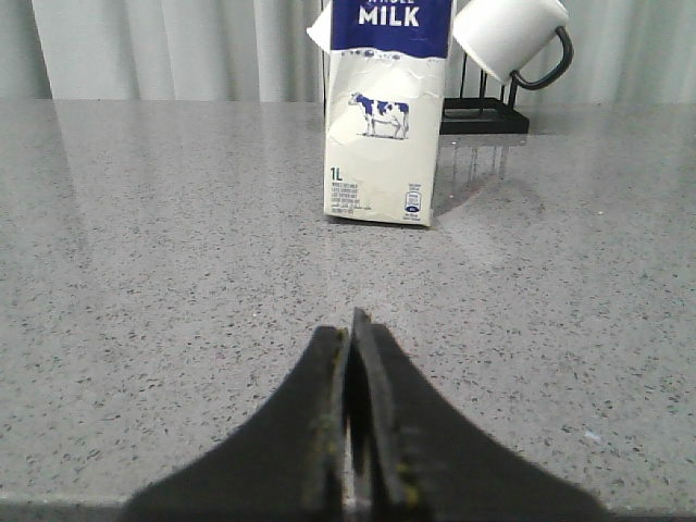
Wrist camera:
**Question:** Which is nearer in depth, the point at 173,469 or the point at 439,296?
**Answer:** The nearer one is the point at 173,469.

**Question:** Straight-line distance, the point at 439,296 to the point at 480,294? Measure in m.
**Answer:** The distance is about 0.022 m.

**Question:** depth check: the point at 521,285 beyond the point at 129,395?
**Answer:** yes

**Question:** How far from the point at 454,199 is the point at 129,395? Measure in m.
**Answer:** Just about 0.276 m.

